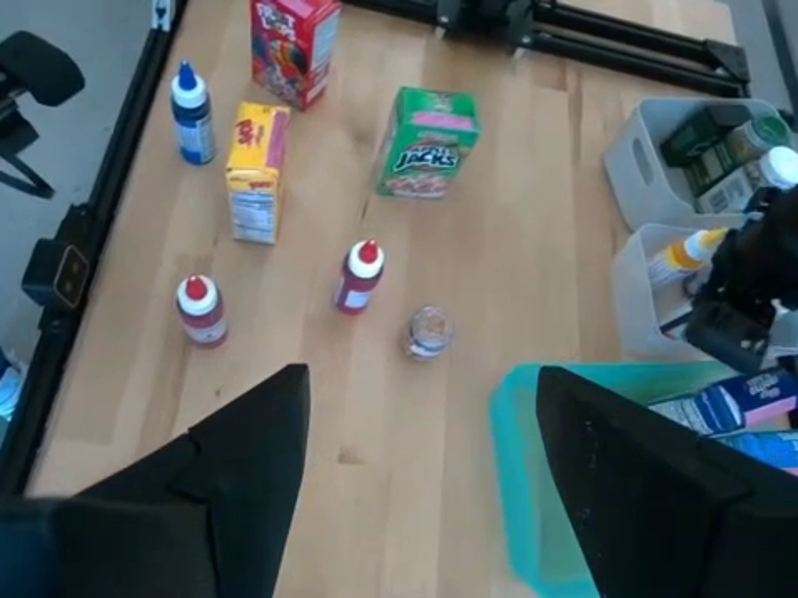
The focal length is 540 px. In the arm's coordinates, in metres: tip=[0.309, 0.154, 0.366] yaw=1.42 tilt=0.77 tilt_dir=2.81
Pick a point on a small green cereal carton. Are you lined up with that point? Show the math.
Small green cereal carton: pixel (434, 127)
Going straight down, the gripper lands at: (314, 492)
Offset right in the image ≈ 0.085 m
Offset up in the image ≈ 0.295 m
Image right, in the arm's axes = (cos(yaw), sin(yaw)) = (cos(1.42), sin(1.42)) = (0.150, 0.989)
Image up, in the arm's axes = (-sin(yaw), cos(yaw)) = (-0.989, 0.150)
Move = offset right × image right + offset up × image up = 0.085 × (0.150, 0.989) + 0.295 × (-0.989, 0.150) = (-0.279, 0.128) m
Goal = tip + move = (0.309, 0.154) + (-0.279, 0.128) = (0.030, 0.282) m
Distance to move = √((-0.279)² + 0.128²) = 0.307 m
Lined up (within 0.02 m)? 0.307 ≥ 0.02, so no
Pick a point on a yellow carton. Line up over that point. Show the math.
Yellow carton: pixel (256, 156)
Going straight down, the gripper lands at: (314, 492)
Offset right in the image ≈ -0.063 m
Offset up in the image ≈ 0.238 m
Image right, in the arm's axes = (cos(yaw), sin(yaw)) = (cos(1.42), sin(1.42)) = (0.150, 0.989)
Image up, in the arm's axes = (-sin(yaw), cos(yaw)) = (-0.989, 0.150)
Move = offset right × image right + offset up × image up = -0.063 × (0.150, 0.989) + 0.238 × (-0.989, 0.150) = (-0.245, -0.027) m
Goal = tip + move = (0.309, 0.154) + (-0.245, -0.027) = (0.064, 0.127) m
Distance to move = √((-0.245)² + (-0.027)²) = 0.246 m
Lined up to begin with (within 0.02 m)? 0.246 ≥ 0.02, so no
